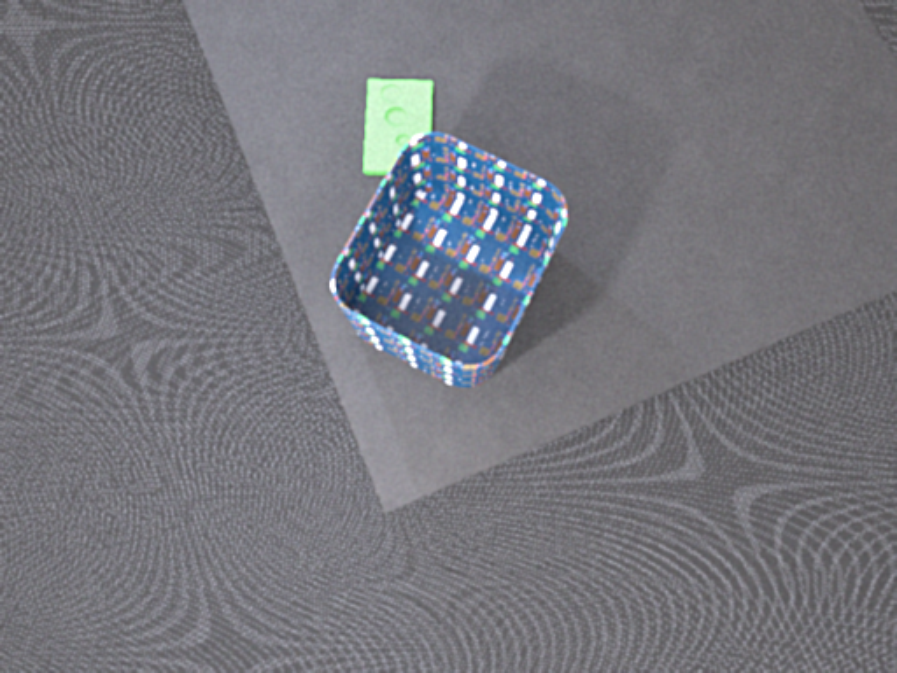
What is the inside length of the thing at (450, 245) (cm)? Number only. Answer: 29.2
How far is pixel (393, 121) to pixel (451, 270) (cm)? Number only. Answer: 29.4
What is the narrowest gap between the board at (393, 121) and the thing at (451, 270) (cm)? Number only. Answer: 2.7
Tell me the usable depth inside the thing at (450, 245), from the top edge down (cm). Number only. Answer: 19.3
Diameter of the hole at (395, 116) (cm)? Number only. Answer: 3.9
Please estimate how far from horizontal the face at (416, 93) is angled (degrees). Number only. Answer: 0
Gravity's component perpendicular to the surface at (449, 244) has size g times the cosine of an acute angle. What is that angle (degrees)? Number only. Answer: 0
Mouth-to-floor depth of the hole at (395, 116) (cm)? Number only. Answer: 0.9
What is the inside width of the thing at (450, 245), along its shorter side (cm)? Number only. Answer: 25.4
